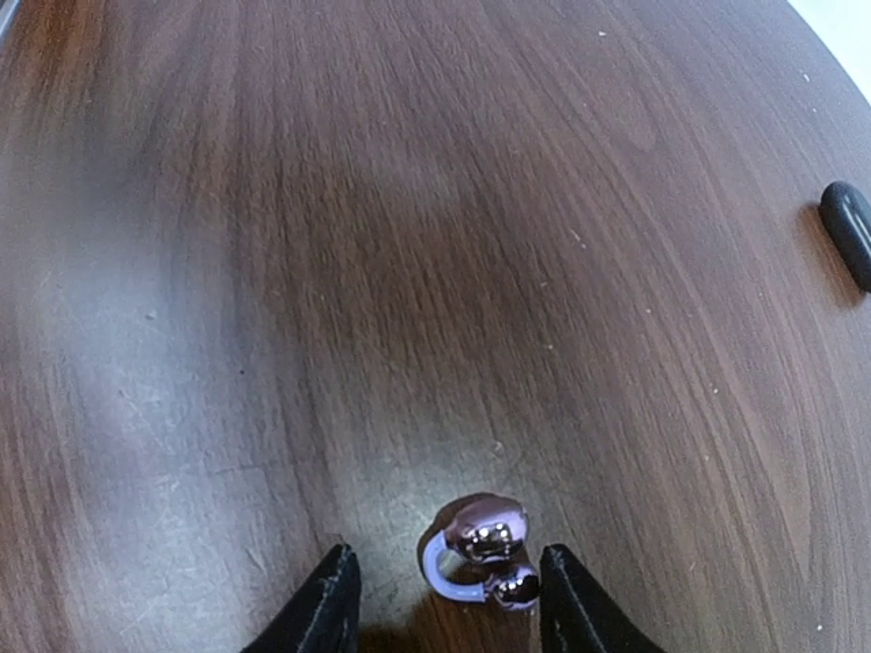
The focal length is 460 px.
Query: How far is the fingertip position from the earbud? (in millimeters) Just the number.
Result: 13
